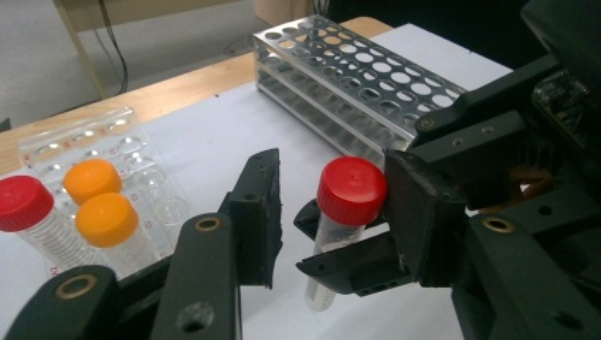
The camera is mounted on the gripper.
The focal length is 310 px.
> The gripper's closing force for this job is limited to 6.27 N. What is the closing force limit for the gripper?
6.27 N
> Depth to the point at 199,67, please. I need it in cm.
171.7 centimeters.
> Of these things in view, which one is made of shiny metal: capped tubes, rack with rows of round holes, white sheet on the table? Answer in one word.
Rack
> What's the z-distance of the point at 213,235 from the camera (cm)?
6.8 centimeters.
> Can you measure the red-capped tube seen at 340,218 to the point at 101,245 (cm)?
9.9 centimeters.
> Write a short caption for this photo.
Robot grippers working with capped tubes
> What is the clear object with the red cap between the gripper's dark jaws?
A capped plastic tube
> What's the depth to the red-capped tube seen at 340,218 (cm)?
9.7 centimeters.
